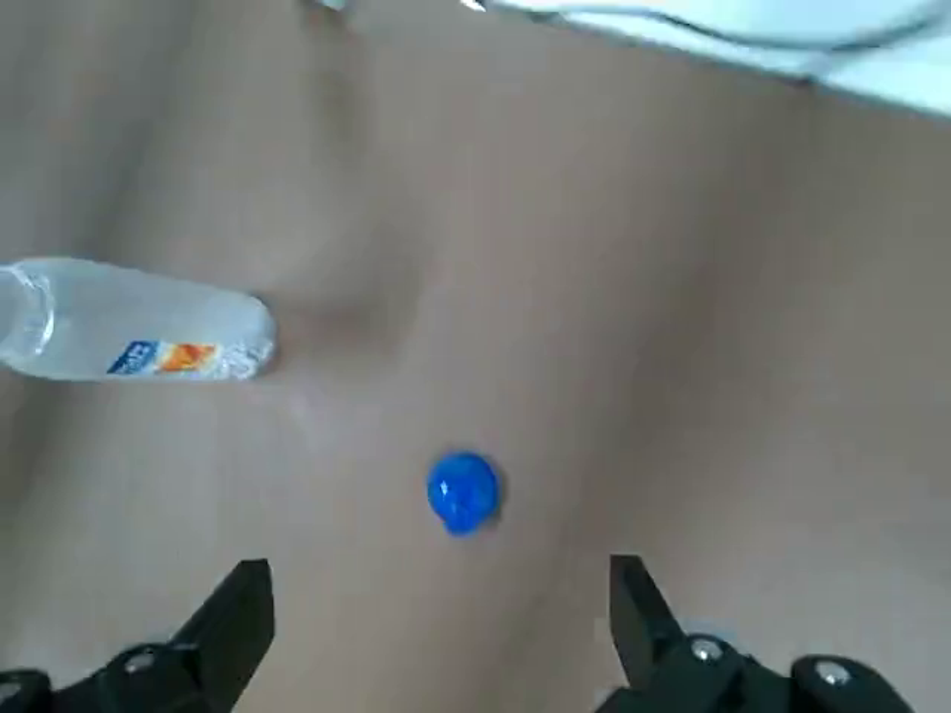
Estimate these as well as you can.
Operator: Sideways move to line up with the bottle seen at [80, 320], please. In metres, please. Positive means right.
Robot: -0.26
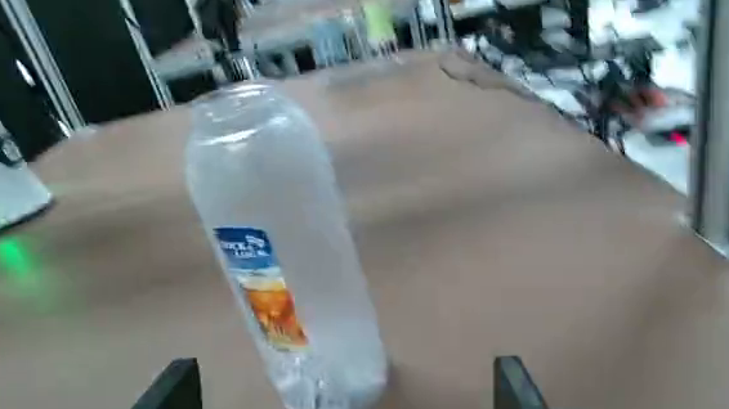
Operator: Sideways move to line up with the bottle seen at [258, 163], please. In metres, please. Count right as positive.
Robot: -0.06
